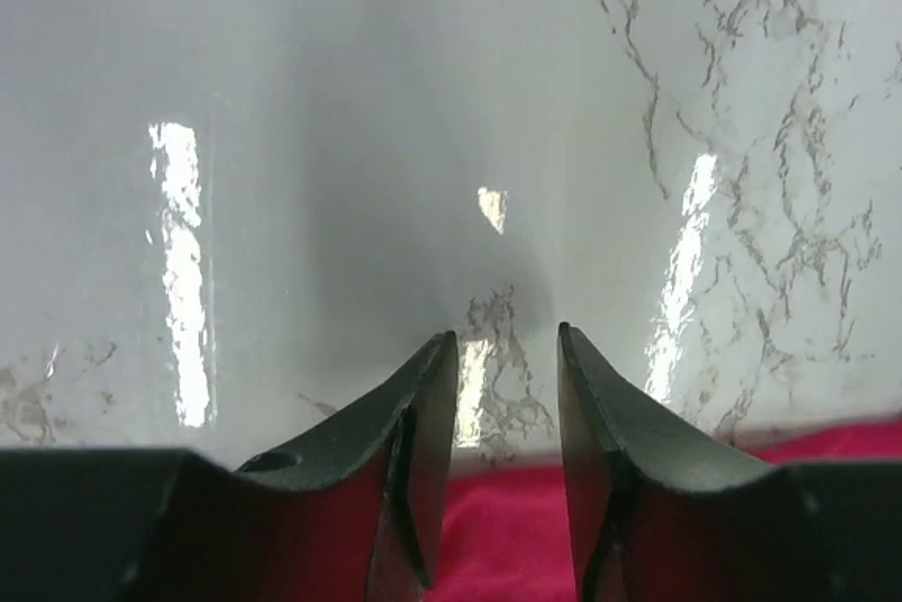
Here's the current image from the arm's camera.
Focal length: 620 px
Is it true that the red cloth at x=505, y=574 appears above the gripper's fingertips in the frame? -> No
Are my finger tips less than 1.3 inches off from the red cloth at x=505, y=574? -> No
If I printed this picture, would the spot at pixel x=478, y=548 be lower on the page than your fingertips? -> Yes
